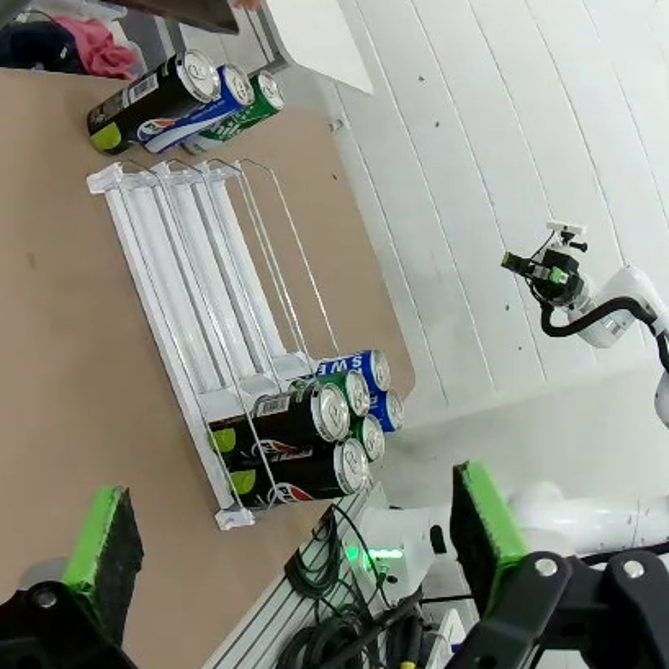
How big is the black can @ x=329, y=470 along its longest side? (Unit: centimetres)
13.3

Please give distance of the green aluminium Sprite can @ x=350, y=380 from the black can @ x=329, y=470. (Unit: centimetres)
11.0

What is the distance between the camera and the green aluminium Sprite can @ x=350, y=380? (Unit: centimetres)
60.4

